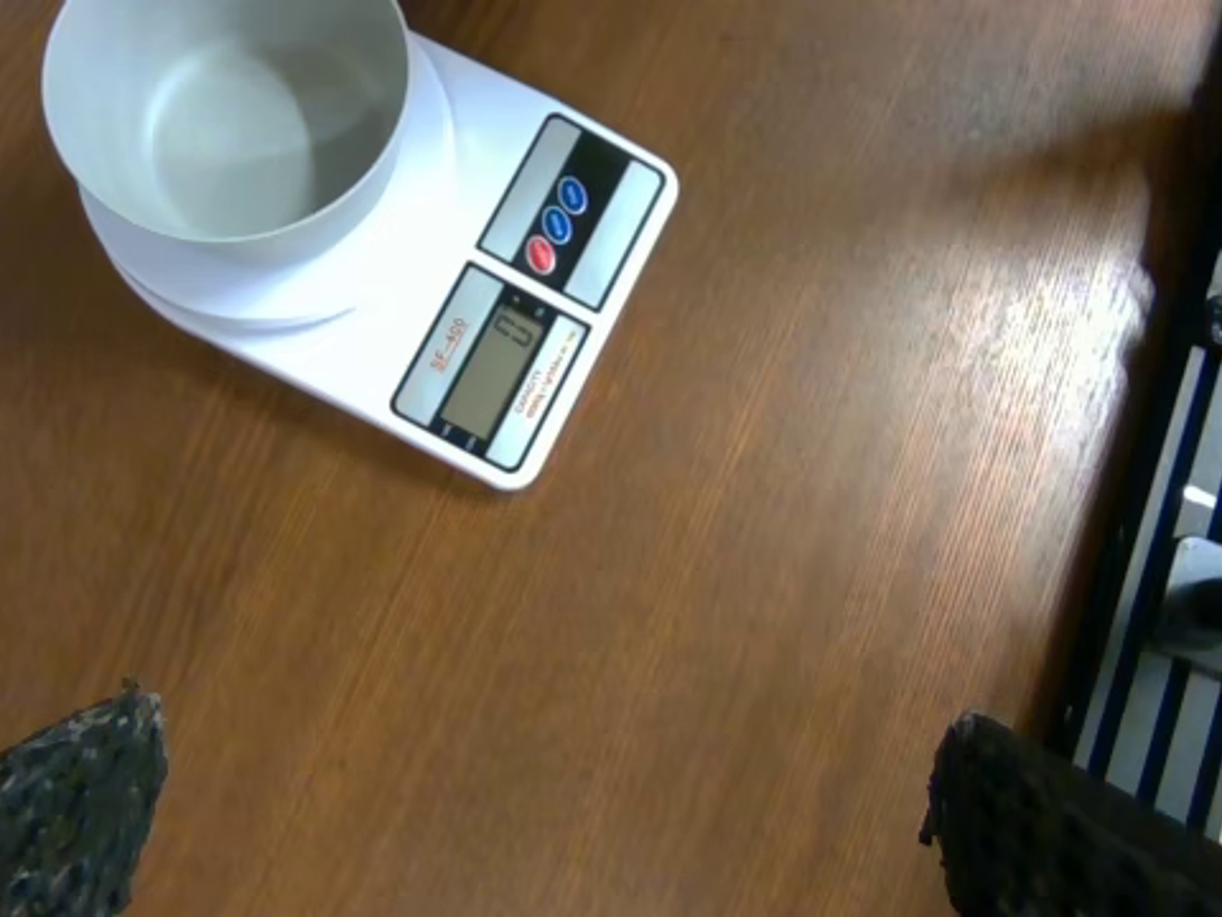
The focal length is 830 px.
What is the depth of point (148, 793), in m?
0.093
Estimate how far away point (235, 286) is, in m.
0.303
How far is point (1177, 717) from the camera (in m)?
0.315
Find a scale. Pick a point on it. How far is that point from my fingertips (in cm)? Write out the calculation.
Where the fingertips would meet: at (553, 753), depth ≈ 9.5 cm
Scale: at (439, 327), depth ≈ 32.2 cm
Forward = object depth − fingertip depth = 32.2 − 9.5 = 22.7 cm
Right of the fingertips ≈ -4.7 cm
Down from the fingertips ≈ -8.5 cm
Straight-line distance = √(forward² + right² + down²) = √(22.7² + (-4.7)² + (-8.5)²) = 24.7 cm
